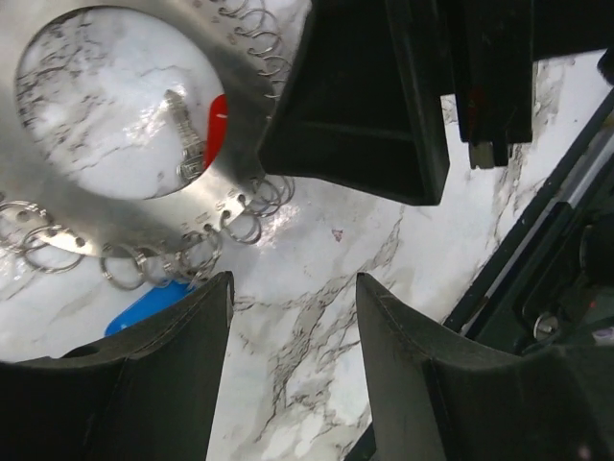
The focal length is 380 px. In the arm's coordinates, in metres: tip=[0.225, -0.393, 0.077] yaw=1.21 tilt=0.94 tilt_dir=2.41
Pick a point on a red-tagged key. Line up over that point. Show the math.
Red-tagged key: pixel (218, 112)
Going straight down, the gripper lands at: (249, 267)
Error right in the image ~ -0.017 m
Error up in the image ~ 0.079 m
Image right, in the arm's axes = (cos(yaw), sin(yaw)) = (cos(1.21), sin(1.21)) = (0.353, 0.936)
Image up, in the arm's axes = (-sin(yaw), cos(yaw)) = (-0.936, 0.353)
Move = error right * image right + error up * image up = -0.017 * (0.353, 0.936) + 0.079 * (-0.936, 0.353) = (-0.080, 0.012) m
New position = tip + move = (0.225, -0.393) + (-0.080, 0.012) = (0.145, -0.381) m
Distance to move = sqrt((-0.080)**2 + 0.012**2) = 0.081 m
Lined up before the move (within 0.02 m)? 0.081 >= 0.02, so no
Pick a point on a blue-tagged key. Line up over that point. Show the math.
Blue-tagged key: pixel (160, 298)
Going straight down, the gripper lands at: (249, 267)
Error right in the image ~ -0.046 m
Error up in the image ~ -0.012 m
Image right, in the arm's axes = (cos(yaw), sin(yaw)) = (cos(1.21), sin(1.21)) = (0.353, 0.936)
Image up, in the arm's axes = (-sin(yaw), cos(yaw)) = (-0.936, 0.353)
Move = error right * image right + error up * image up = -0.046 * (0.353, 0.936) + (-0.012) * (-0.936, 0.353) = (-0.005, -0.047) m
New position = tip + move = (0.225, -0.393) + (-0.005, -0.047) = (0.220, -0.440) m
Distance to move = sqrt((-0.005)**2 + (-0.047)**2) = 0.047 m
Lined up before the move (within 0.02 m)? 0.047 >= 0.02, so no
